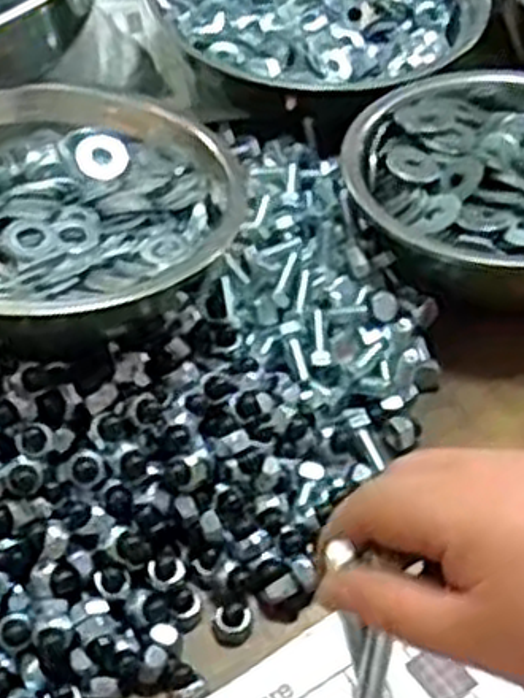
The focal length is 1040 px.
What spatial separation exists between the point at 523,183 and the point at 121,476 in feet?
0.918

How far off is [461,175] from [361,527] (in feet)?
1.062

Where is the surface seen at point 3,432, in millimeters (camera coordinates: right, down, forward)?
(-113, 36, 452)

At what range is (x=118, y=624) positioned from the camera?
0.432 metres

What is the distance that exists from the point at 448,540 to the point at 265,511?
7.65 inches

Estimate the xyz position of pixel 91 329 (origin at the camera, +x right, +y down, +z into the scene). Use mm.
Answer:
(-78, -9, 480)

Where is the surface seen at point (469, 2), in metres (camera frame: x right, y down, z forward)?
(0.138, -0.229, 0.744)

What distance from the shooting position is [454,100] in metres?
0.645

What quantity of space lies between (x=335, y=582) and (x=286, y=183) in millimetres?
350

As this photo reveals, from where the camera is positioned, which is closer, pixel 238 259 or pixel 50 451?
pixel 50 451

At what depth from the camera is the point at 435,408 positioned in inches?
21.79

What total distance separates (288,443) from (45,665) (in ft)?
0.506

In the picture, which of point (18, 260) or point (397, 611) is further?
point (18, 260)

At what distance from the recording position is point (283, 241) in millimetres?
579

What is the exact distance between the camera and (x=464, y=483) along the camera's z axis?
29.1 centimetres

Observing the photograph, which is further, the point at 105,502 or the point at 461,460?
the point at 105,502

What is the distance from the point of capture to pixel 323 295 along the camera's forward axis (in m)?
0.564

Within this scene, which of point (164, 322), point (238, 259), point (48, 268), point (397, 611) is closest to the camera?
point (397, 611)

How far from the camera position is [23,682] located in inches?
16.39

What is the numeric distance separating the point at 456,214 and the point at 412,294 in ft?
0.169

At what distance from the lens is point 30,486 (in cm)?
43.5

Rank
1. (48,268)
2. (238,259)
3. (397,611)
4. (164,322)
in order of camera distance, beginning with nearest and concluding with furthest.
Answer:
(397,611), (48,268), (164,322), (238,259)

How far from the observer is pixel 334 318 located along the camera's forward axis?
56.0 centimetres
